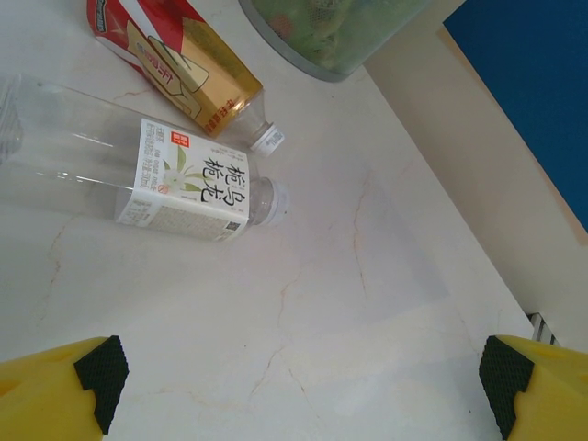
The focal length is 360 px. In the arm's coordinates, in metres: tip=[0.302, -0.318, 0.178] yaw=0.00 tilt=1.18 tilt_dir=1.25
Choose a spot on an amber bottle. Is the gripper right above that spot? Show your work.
Amber bottle: at (184, 64)
Where the gripper would land: (127, 419)
Gap right in the image ≈ -0.036 m (measured in the arm's xy plane; from this camera angle, the point appears right of the landing spot)
Gap up in the image ≈ 0.234 m
Image right, in the arm's axes = (cos(yaw), sin(yaw)) = (cos(0.00), sin(0.00)) = (1.000, 0.000)
Image up, in the arm's axes = (-sin(yaw), cos(yaw)) = (0.000, 1.000)
Move = gap right × image right + gap up × image up = -0.036 × (1.000, 0.000) + 0.234 × (0.000, 1.000) = (-0.036, 0.234) m
Goal = tip + move = (0.302, -0.318) + (-0.036, 0.234) = (0.266, -0.084) m
Distance to move = √((-0.036)² + 0.234²) = 0.237 m
Lined up (within 0.02 m)? 0.237 ≥ 0.02, so no
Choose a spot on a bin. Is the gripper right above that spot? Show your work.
Bin: at (340, 42)
Where the gripper would land: (127, 419)
Gap right in the image ≈ 0.129 m
Gap up in the image ≈ 0.421 m
Image right, in the arm's axes = (cos(yaw), sin(yaw)) = (cos(0.00), sin(0.00)) = (1.000, 0.000)
Image up, in the arm's axes = (-sin(yaw), cos(yaw)) = (0.000, 1.000)
Move = gap right × image right + gap up × image up = 0.129 × (1.000, 0.000) + 0.421 × (0.000, 1.000) = (0.129, 0.421) m
Goal = tip + move = (0.302, -0.318) + (0.129, 0.421) = (0.431, 0.103) m
Distance to move = √(0.129² + 0.421²) = 0.440 m
Lined up (within 0.02 m)? 0.440 ≥ 0.02, so no
